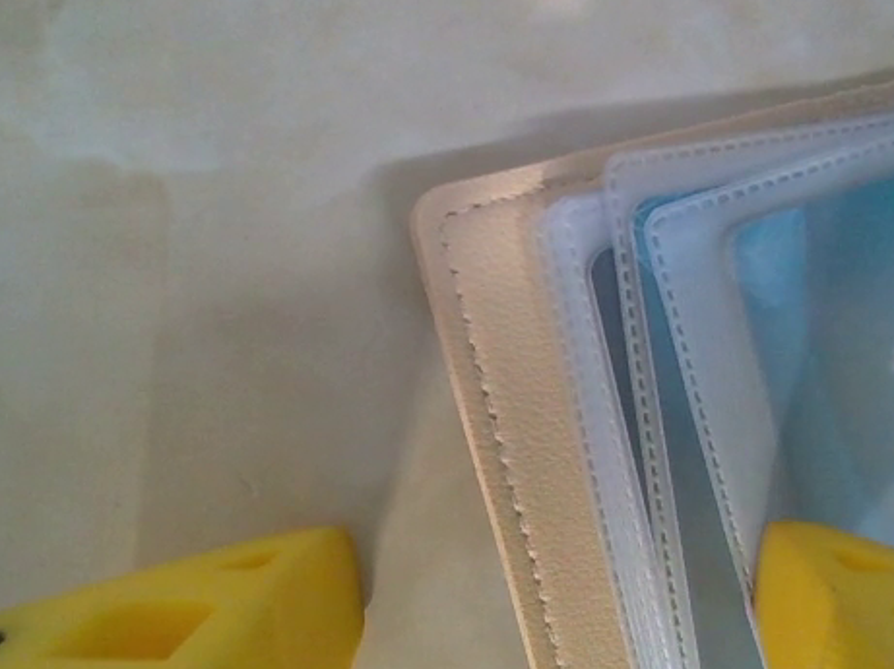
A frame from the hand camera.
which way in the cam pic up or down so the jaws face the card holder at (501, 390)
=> up
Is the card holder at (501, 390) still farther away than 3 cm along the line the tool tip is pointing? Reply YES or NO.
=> NO
